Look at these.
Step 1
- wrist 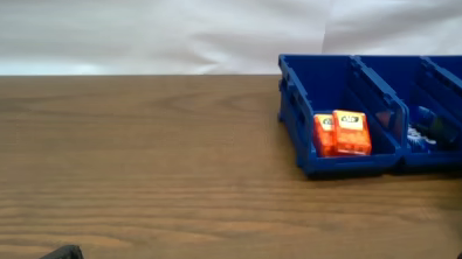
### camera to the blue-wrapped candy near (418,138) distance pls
16.6 inches

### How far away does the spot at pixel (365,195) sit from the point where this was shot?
14.6 inches

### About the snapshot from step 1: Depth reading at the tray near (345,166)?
14.7 inches

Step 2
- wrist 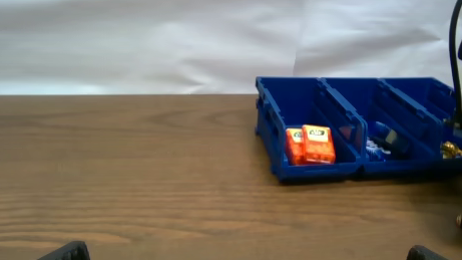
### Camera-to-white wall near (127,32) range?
21.6 inches

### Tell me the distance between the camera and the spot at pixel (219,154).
17.6 inches

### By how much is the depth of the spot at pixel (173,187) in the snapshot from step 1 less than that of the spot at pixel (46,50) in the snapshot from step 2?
6.8 inches

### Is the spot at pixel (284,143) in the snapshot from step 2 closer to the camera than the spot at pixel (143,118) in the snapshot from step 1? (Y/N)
Y

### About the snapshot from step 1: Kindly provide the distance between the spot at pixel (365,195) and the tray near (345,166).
1.4 inches

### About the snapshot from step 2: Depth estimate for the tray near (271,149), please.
16.4 inches

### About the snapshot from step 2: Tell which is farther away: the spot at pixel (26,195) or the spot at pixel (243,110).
The spot at pixel (243,110)

